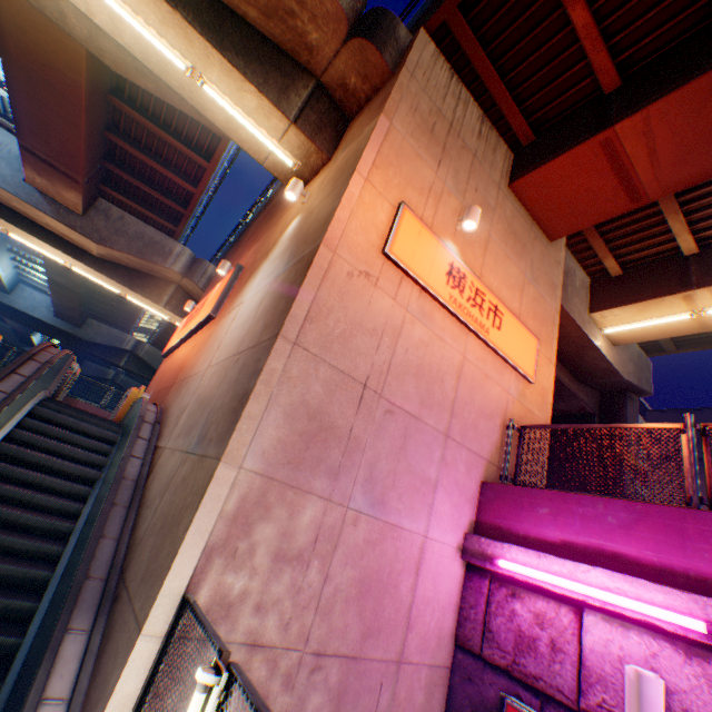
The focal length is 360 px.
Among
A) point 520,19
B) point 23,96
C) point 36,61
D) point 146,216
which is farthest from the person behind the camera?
point 146,216

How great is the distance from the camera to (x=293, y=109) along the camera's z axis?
7207mm

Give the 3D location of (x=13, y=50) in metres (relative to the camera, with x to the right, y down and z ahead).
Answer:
(-8.97, -8.01, 9.34)

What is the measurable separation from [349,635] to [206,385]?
13.4 ft

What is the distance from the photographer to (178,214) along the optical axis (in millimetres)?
16406

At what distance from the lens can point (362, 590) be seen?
14.3 ft

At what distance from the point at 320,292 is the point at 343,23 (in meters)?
5.80

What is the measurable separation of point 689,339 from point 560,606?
46.5 feet

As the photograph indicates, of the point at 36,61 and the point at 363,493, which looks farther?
the point at 36,61

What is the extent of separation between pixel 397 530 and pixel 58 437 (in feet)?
19.7

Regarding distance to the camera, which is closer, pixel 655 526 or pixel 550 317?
pixel 655 526

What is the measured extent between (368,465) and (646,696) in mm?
3341

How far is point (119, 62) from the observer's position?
7.83m

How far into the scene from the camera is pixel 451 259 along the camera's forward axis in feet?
21.1

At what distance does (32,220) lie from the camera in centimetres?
1545

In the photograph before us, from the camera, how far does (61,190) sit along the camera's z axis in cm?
1430

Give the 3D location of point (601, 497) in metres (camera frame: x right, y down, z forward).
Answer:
(3.22, 1.86, 4.67)

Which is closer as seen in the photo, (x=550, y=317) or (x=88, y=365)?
(x=550, y=317)

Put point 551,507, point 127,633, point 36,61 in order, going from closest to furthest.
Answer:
point 127,633 < point 551,507 < point 36,61

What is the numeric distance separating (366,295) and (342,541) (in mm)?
3251

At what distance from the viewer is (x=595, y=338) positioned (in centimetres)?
1139

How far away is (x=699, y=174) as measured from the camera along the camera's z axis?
7.04m

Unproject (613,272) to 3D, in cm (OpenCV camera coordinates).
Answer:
(807, -263, 1116)
